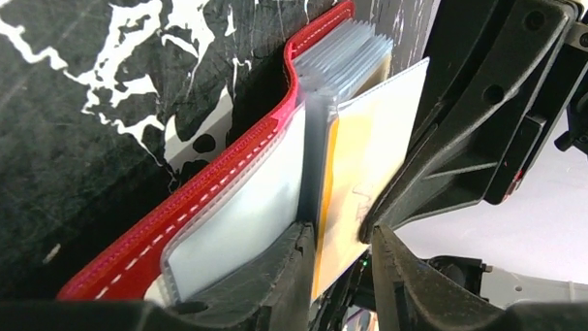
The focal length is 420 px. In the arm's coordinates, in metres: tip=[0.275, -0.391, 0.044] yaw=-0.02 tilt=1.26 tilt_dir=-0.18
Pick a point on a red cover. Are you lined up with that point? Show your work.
Red cover: at (117, 277)
Where the gripper would land if it went straight down: (333, 226)
Gap right in the image ~ -0.049 m
Gap up in the image ~ 0.070 m (measured parallel to the ground, though from here the point appears below the landing spot)
Image right, in the arm's axes = (cos(yaw), sin(yaw)) = (cos(-0.02), sin(-0.02)) = (1.000, -0.020)
Image up, in the arm's axes = (-sin(yaw), cos(yaw)) = (0.020, 1.000)
Move = gap right * image right + gap up * image up = -0.049 * (1.000, -0.020) + 0.070 * (0.020, 1.000) = (-0.048, 0.071) m
Target = tip + move = (0.275, -0.391) + (-0.048, 0.071) = (0.227, -0.320) m
Distance to move = sqrt((-0.048)**2 + 0.071**2) = 0.086 m
Lined up (within 0.02 m)? 0.086 >= 0.02, so no
